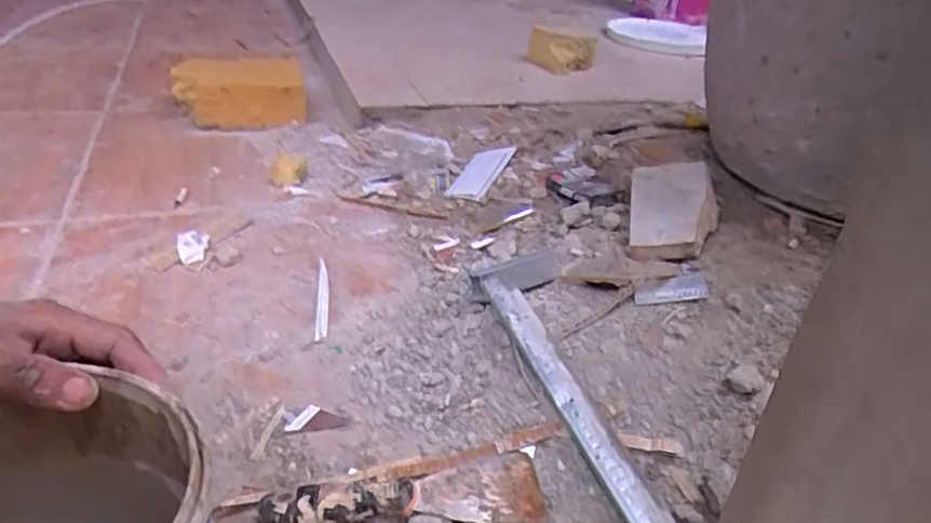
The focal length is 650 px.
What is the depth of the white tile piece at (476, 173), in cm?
94.5
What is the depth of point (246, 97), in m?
1.06
